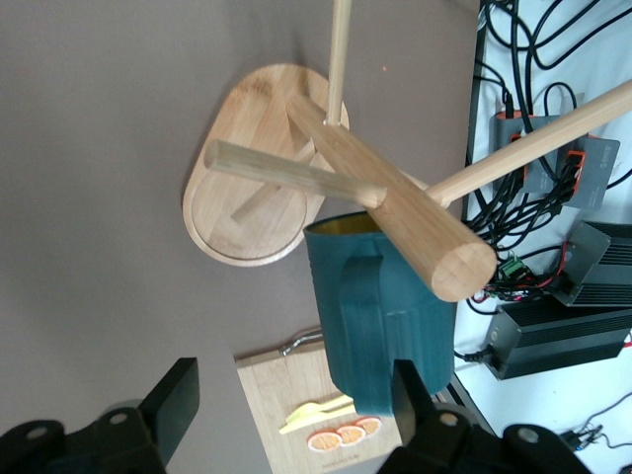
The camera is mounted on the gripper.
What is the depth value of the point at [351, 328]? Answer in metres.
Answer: 0.18
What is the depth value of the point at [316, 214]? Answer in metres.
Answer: 0.43
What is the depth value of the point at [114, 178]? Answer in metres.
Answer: 0.36
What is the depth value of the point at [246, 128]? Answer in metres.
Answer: 0.36
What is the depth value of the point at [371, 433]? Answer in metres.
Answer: 0.66
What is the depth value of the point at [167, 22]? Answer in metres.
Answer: 0.31
